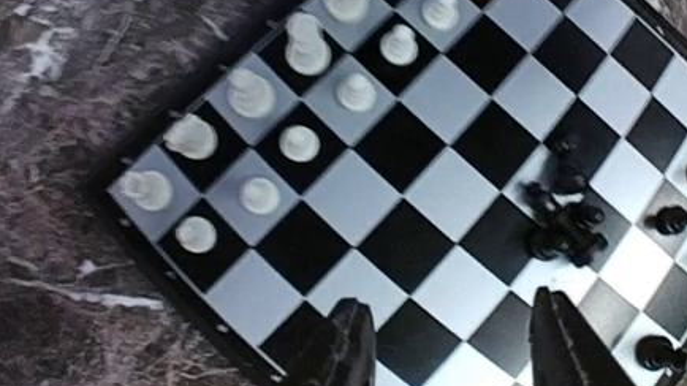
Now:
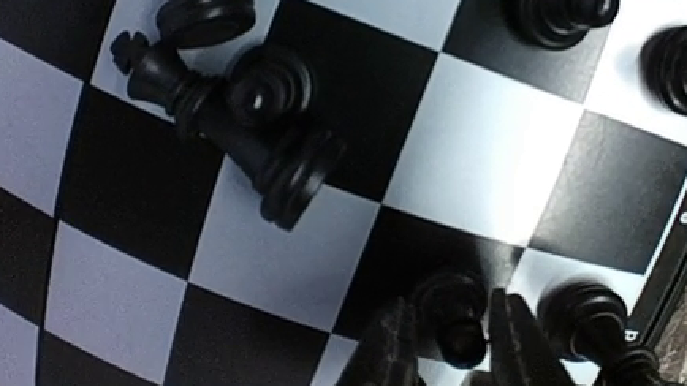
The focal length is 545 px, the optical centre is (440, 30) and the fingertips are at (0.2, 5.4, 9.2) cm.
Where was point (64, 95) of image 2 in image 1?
[486, 192]
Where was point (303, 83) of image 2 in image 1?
[604, 216]
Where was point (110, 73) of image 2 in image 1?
[513, 192]
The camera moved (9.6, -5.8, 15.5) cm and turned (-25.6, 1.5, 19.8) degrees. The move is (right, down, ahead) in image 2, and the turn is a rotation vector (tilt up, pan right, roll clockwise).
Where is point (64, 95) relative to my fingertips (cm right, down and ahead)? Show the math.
Same point in image 1: (486, 192)
Lens distortion: too large to triangulate
Depth by eye ≈ 9.2 cm
Right of the camera ≈ -7.6 cm
Down from the camera ≈ 1.3 cm
From the fingertips = (right, down, depth) - fingertips = (-7.6, 1.3, 9.2) - (0.2, 5.4, 9.2) = (-7.8, -4.1, 0.0) cm
Between the fingers? no
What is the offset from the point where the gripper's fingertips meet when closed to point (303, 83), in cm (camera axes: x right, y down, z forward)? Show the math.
Same point in image 1: (604, 216)
Lens distortion: too large to triangulate
Depth by eye ≈ 9.2 cm
Right of the camera = (x - centre x) * depth / focal length = (303 - 440) * 9.2 / 545 = -2.3 cm
Down from the camera = (y - centre y) * depth / focal length = (83 - 30) * 9.2 / 545 = 0.9 cm
From the fingertips = (right, down, depth) - fingertips = (-2.3, 0.9, 9.2) - (0.2, 5.4, 9.2) = (-2.5, -4.5, 0.0) cm
Between the fingers? no
